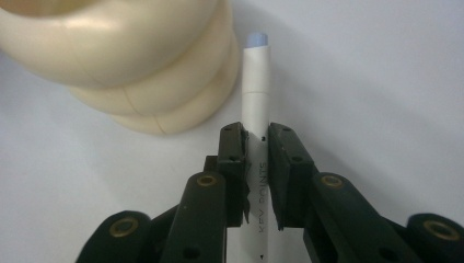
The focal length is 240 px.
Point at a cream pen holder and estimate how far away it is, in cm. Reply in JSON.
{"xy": [140, 55], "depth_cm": 8.8}
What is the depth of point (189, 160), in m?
0.159
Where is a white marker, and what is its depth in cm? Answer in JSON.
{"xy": [256, 56], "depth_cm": 8.7}
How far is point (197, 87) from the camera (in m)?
0.122
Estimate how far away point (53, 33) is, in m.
0.079
